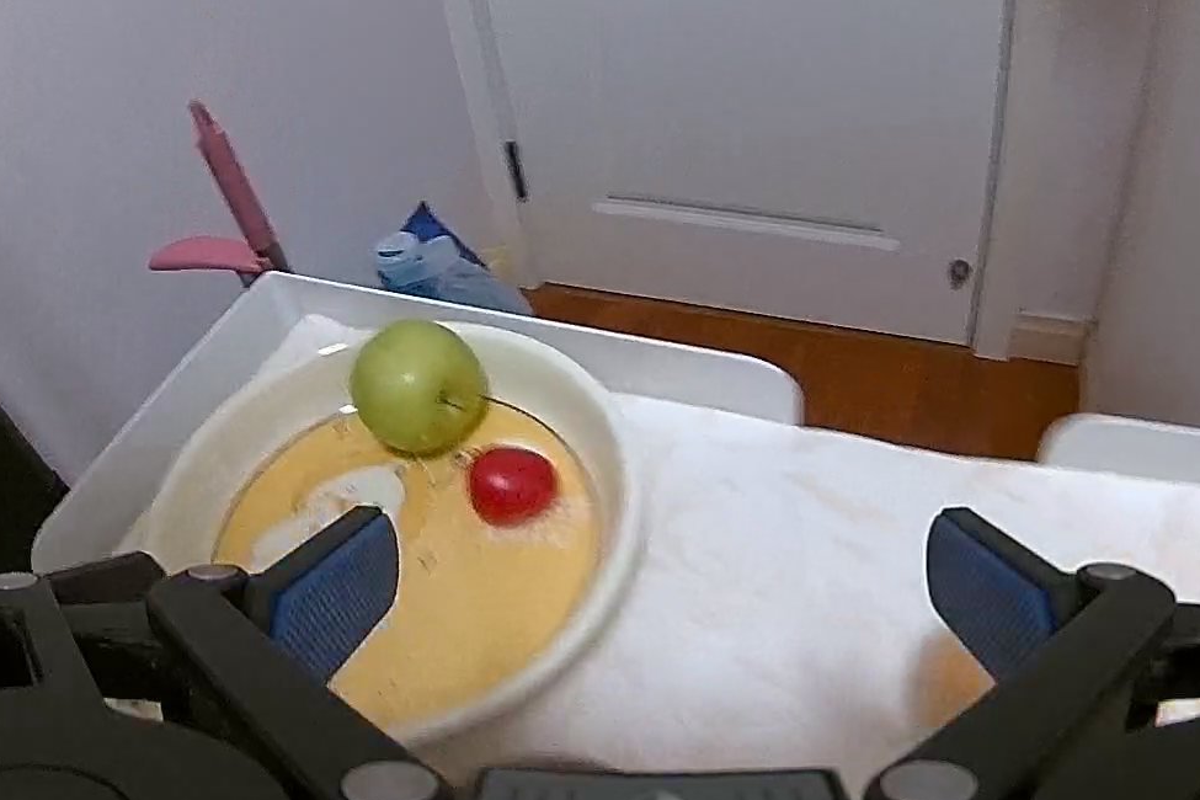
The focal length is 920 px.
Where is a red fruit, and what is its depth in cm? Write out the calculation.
Position in the image: (510, 481)
Opposite edges: (468, 486), (556, 486)
Span in the image = 556 − 468 = 88 px
True span ≈ 3.5 cm
Depth = focal length × true span ÷ span in the image = 920 × 3.5 ÷ 88 = 36.6 cm
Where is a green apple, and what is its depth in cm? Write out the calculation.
Position in the image: (414, 382)
Opposite edges: (377, 334), (460, 438)
Span in the image = √((460 − 377)² + (438 − 334)²) = 133 px
True span ≈ 5.6 cm
Depth = focal length × true span ÷ span in the image = 920 × 5.6 ÷ 133 = 38.7 cm
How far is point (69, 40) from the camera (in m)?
0.75
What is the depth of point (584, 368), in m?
0.41
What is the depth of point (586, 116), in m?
1.42
